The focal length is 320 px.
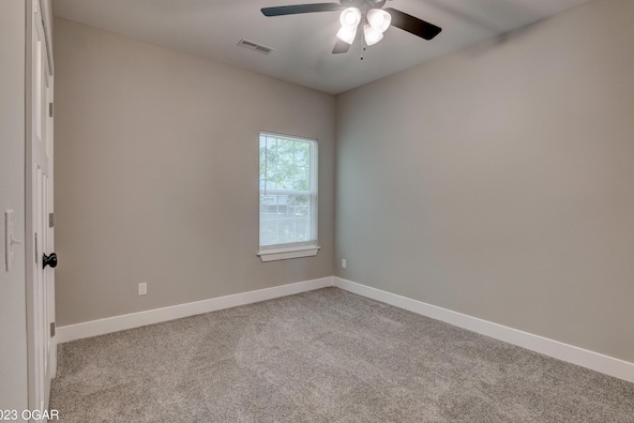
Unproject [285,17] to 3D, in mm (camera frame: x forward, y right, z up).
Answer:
(2639, -258, 1597)

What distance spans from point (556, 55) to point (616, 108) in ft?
2.03

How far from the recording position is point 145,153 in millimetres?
3100

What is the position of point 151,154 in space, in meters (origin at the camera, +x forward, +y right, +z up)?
(3.13, -1.60, 0.55)

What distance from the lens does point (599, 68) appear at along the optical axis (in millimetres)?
2330

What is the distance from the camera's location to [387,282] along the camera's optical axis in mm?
3875

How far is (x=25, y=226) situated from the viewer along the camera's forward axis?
103 cm

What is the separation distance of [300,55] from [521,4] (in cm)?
193

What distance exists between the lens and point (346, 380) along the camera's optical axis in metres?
2.22

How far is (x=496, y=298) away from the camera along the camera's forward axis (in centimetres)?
293

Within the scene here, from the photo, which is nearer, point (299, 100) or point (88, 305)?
point (88, 305)

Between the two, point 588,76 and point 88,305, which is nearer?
point 588,76

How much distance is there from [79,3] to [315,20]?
182cm

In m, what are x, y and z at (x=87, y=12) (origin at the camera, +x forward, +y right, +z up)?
(2.60, -1.85, 1.60)

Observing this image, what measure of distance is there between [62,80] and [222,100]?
137cm

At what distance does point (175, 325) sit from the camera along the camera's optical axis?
3146mm

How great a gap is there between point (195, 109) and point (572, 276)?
372 cm

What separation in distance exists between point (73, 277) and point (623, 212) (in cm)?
433

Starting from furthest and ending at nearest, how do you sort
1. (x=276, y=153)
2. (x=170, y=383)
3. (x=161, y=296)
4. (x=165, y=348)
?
(x=276, y=153)
(x=161, y=296)
(x=165, y=348)
(x=170, y=383)

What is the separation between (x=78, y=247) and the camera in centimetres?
281

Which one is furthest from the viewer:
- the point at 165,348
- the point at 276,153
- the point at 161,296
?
the point at 276,153

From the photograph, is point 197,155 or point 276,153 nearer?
point 197,155

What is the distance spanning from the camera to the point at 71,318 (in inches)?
110
